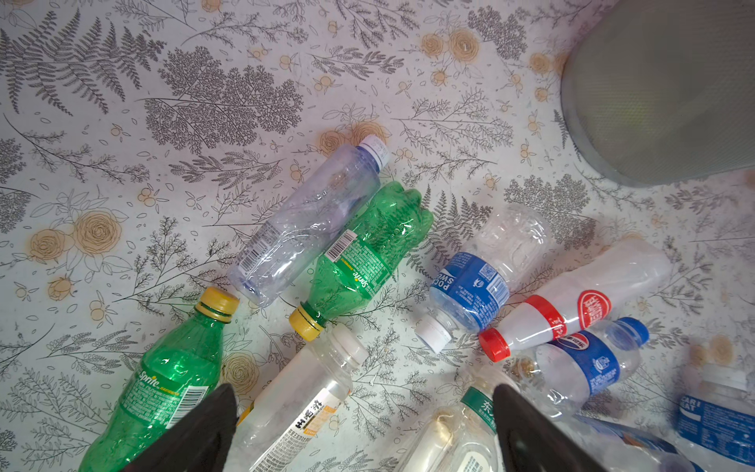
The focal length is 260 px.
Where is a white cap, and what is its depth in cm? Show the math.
Location: (371, 143)
Opposite edges: (366, 137), (386, 163)
Size in the image = √((386 − 366)² + (163 − 137)²) = 33 px
Physical size ≈ 3.1 cm
Depth = focal length × physical size ÷ size in the image = 260 × 3.1 ÷ 33 = 24.4 cm
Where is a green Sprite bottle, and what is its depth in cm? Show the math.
Location: (360, 261)
Opposite edges: (298, 332), (419, 192)
Size in the image = √((419 − 298)² + (332 − 192)²) = 185 px
Physical size ≈ 15.9 cm
Depth = focal length × physical size ÷ size in the image = 260 × 15.9 ÷ 185 = 22.3 cm
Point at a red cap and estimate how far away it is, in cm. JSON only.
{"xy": [494, 345], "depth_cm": 27.9}
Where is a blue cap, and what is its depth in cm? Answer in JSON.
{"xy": [633, 325], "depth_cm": 29.6}
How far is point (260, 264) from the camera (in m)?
0.22
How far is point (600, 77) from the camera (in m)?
0.30
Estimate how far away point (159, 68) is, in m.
0.27
